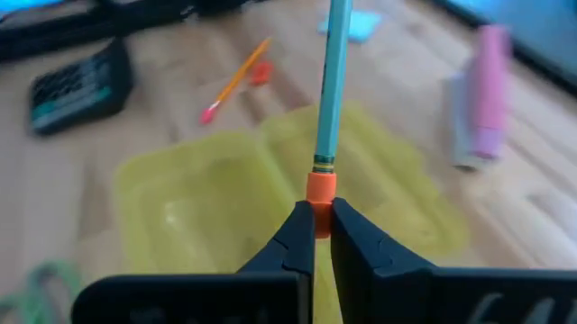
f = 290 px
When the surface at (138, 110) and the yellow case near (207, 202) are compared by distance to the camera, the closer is the yellow case near (207, 202).
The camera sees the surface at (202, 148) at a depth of 35 cm.
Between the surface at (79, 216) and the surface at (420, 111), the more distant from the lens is the surface at (420, 111).
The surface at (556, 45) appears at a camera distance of 46 cm.
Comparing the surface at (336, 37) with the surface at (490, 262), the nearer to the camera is the surface at (336, 37).
